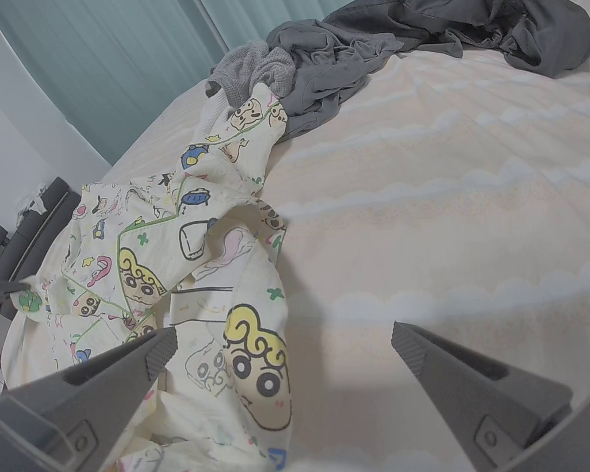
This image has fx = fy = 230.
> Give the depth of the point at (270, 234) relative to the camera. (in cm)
16.8 cm
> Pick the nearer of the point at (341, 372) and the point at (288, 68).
The point at (341, 372)
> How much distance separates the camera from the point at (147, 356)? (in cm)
6.7 cm
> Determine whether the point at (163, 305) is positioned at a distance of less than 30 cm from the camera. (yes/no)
Yes
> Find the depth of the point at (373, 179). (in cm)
16.4 cm
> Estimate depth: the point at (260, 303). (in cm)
9.3 cm
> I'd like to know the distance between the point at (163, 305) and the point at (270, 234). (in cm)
10.4 cm
